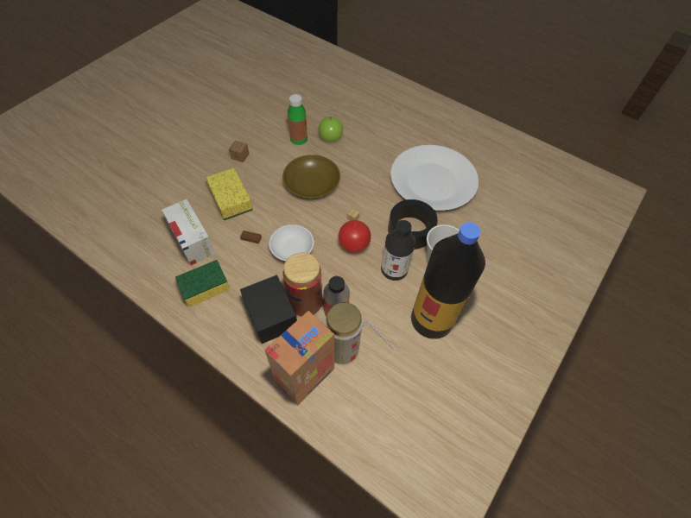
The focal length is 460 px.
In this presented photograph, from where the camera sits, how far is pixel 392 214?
3.362 ft

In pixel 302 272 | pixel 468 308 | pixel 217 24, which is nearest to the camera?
pixel 302 272

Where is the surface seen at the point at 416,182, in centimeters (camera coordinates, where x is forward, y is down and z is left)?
(113.6, -19.0, -17.7)

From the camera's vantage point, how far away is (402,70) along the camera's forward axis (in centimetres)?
263.8

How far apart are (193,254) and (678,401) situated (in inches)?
68.64

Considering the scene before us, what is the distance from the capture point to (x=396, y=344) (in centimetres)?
91.0

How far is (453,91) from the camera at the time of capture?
8.361 feet

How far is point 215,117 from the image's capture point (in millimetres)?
1251

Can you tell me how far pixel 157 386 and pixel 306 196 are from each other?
993 millimetres

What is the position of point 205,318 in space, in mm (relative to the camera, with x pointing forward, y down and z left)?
(931, 121, 286)

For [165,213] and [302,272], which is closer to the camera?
[302,272]

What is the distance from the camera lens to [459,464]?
0.794 metres

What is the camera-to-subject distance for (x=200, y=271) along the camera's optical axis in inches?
37.18

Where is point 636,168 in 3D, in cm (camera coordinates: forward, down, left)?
(226.0, -44.7, -143.8)

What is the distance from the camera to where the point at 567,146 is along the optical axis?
2.333 m

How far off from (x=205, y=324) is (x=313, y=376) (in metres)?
0.270

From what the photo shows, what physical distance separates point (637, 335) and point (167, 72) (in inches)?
75.43

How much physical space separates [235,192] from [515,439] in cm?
77.5

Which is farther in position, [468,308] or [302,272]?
[468,308]

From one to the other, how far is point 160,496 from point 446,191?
1281mm

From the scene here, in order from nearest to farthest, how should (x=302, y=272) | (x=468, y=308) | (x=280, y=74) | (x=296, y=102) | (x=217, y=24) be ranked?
(x=302, y=272), (x=468, y=308), (x=296, y=102), (x=280, y=74), (x=217, y=24)

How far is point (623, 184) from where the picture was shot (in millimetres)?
1155
